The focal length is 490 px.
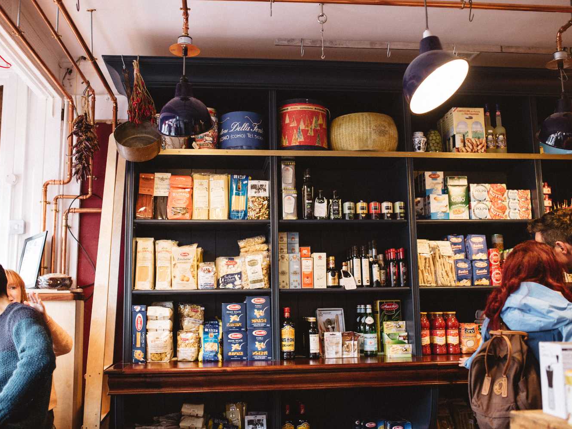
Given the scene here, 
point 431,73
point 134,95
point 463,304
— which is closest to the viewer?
point 431,73

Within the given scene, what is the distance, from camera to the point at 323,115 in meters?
3.44

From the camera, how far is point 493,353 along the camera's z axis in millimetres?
2193

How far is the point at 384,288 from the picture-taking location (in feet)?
10.8

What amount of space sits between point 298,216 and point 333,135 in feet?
2.06

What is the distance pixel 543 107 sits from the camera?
3.85 m

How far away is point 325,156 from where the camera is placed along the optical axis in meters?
3.36

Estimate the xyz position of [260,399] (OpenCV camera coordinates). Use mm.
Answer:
(-184, 1322, 3490)

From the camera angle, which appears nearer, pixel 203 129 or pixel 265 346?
pixel 203 129

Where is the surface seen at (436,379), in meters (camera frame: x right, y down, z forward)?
(0.93, 1.02, 3.04)

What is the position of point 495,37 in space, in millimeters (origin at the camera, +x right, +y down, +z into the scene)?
(1510, -1274, 3535)

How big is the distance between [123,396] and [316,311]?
54.3 inches

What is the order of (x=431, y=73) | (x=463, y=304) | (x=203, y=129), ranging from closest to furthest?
(x=431, y=73), (x=203, y=129), (x=463, y=304)

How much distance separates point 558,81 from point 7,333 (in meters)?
3.79

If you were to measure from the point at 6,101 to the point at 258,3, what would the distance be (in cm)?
216

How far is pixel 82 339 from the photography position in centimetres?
320

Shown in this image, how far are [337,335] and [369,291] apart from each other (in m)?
0.37

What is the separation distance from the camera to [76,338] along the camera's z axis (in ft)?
10.2

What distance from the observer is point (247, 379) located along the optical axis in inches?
115

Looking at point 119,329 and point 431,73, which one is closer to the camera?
point 431,73

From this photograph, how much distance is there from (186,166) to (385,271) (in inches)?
64.5

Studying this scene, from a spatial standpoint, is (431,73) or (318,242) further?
(318,242)

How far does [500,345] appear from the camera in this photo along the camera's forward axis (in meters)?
2.19
